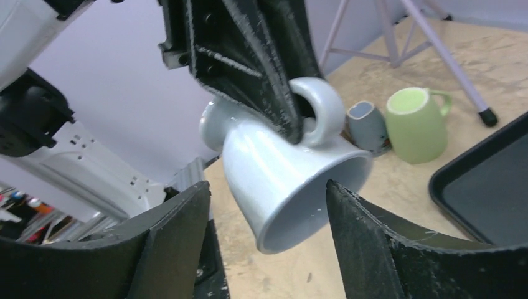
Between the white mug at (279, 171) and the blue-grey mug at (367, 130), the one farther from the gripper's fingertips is the blue-grey mug.
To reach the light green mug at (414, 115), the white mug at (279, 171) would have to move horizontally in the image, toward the right.
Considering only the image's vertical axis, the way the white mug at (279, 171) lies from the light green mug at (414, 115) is down.
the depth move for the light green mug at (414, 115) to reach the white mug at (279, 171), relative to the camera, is closer
